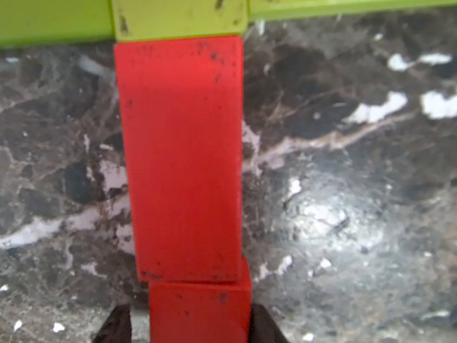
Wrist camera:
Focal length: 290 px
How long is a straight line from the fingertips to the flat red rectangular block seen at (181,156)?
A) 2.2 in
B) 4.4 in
A
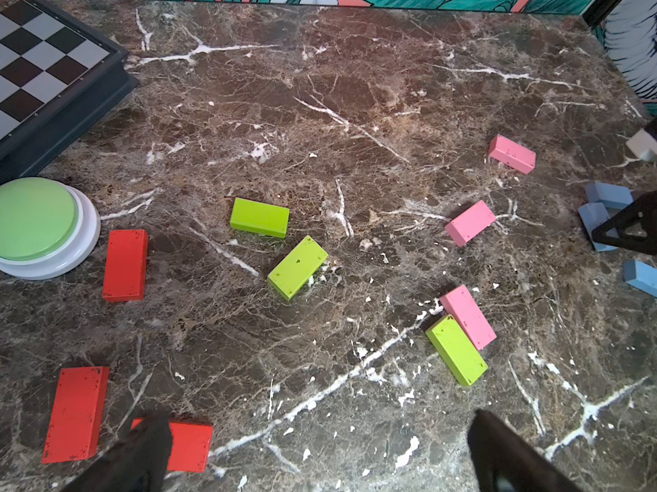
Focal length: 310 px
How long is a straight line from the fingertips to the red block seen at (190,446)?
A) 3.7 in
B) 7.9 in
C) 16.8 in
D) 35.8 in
B
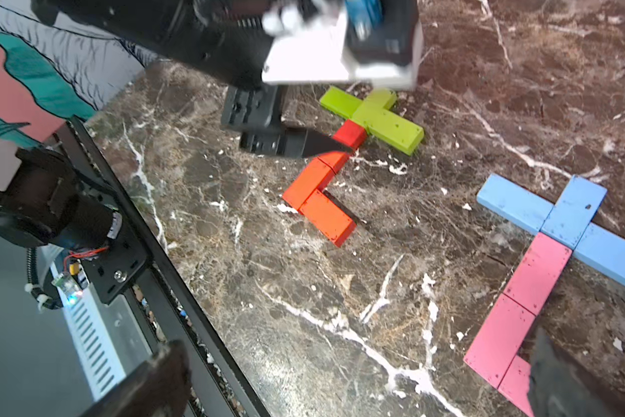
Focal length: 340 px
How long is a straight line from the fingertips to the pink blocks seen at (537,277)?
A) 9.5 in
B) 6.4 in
A
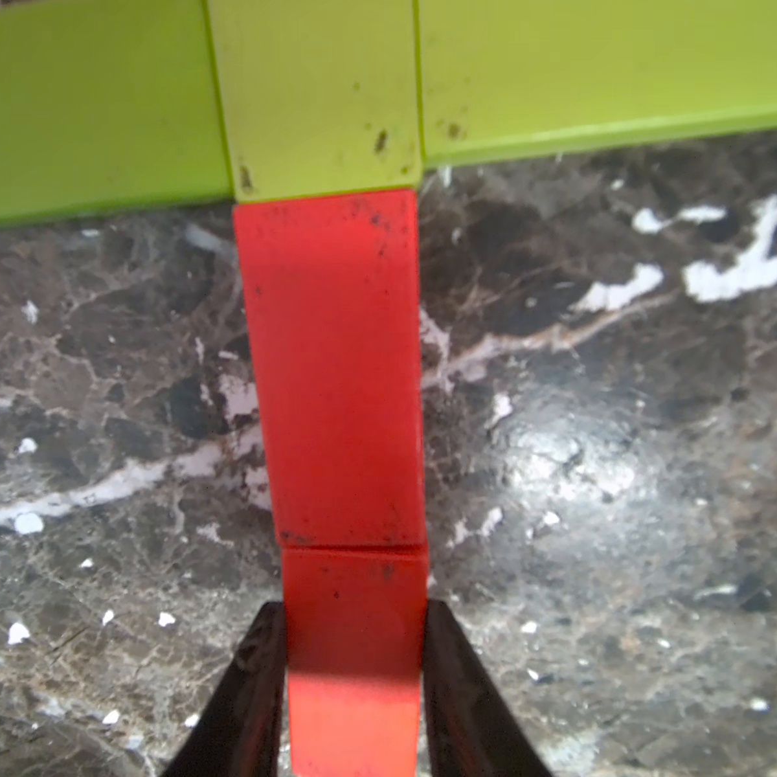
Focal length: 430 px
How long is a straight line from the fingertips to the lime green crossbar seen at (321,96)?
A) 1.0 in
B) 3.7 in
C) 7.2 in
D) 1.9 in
B
